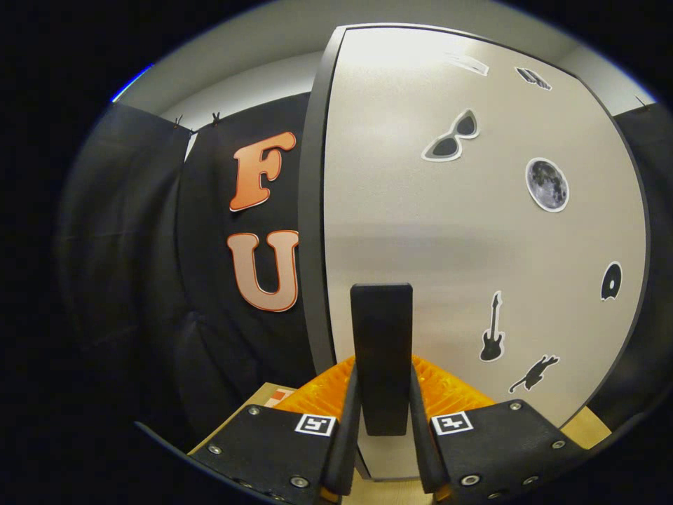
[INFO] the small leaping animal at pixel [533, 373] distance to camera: 0.107 meters
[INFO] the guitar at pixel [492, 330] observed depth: 0.117 meters
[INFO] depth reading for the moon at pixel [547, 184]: 0.104 meters
